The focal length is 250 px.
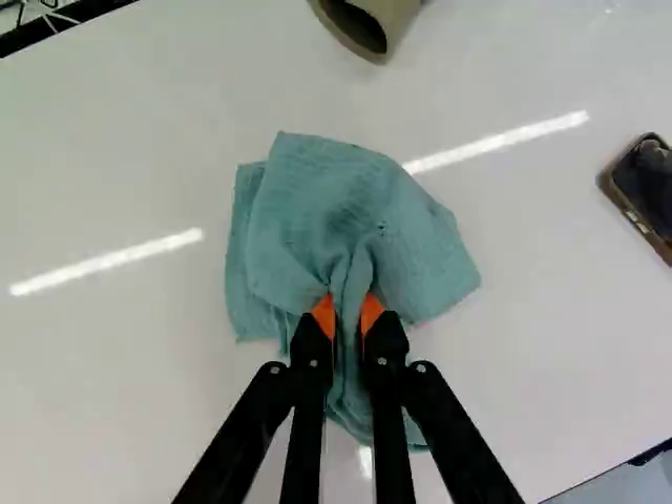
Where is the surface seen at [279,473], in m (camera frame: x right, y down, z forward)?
(-0.055, 0.176, 0.205)

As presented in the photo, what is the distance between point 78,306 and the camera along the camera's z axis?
22.0 cm

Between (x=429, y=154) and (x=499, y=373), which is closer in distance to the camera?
(x=499, y=373)

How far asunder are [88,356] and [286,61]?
33.2cm

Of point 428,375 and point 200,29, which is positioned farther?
point 200,29

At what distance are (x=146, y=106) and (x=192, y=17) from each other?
11.2cm

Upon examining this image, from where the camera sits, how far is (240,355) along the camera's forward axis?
0.706 ft

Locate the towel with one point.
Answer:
(345, 209)

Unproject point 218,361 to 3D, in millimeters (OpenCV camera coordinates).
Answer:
(-109, 87, 214)

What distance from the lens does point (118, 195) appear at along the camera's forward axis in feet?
0.763

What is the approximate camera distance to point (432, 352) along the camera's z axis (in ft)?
0.705

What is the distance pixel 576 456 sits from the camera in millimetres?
203

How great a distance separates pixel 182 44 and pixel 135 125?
99 millimetres

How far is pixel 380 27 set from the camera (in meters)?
0.250

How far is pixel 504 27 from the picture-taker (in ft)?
0.834

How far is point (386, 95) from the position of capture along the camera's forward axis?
0.245 meters

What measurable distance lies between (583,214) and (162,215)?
0.389 meters
